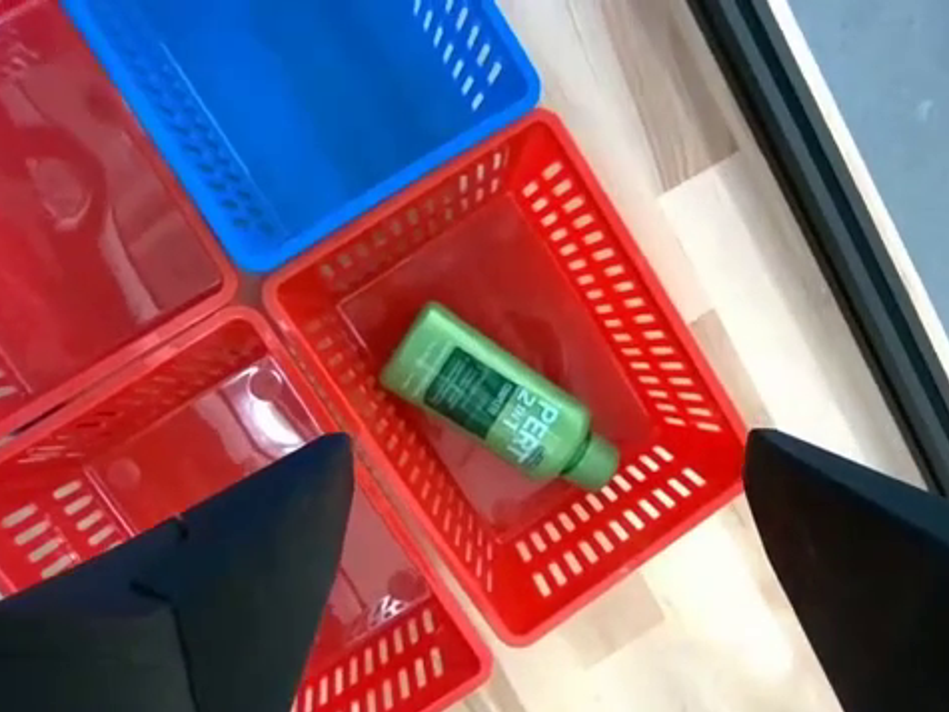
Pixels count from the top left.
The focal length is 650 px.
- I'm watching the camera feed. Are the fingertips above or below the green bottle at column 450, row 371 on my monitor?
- Below.
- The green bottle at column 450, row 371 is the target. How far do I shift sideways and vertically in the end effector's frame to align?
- Left 1.2 inches / down 1.3 inches.
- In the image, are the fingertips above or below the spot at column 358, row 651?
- Above.
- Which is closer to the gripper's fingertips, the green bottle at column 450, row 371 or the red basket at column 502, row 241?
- The green bottle.
